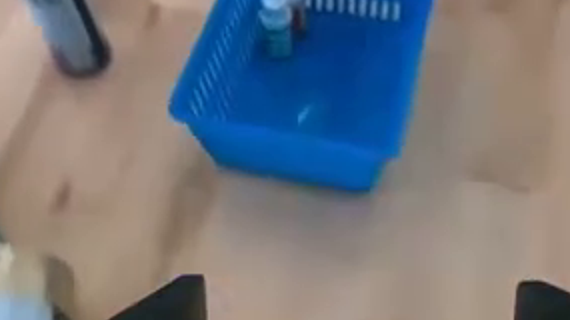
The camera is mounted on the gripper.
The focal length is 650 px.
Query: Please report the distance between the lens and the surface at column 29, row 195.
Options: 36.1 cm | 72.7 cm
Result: 36.1 cm
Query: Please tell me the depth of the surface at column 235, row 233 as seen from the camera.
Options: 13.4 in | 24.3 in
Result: 13.4 in
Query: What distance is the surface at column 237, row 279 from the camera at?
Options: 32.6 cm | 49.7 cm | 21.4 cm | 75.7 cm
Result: 32.6 cm
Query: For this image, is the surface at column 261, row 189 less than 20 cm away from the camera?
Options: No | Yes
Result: No
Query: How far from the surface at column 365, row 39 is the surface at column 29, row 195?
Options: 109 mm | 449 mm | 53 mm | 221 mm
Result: 221 mm
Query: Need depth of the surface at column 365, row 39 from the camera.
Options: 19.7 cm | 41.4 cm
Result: 41.4 cm
